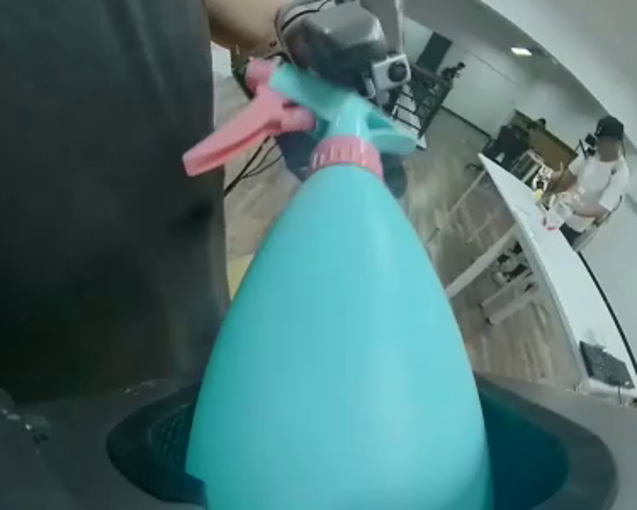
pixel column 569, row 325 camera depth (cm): 66.1
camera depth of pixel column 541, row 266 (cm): 88.3
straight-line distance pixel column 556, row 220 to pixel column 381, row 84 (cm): 132.1
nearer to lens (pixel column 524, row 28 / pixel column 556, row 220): pixel column 556, row 220
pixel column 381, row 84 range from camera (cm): 18.5
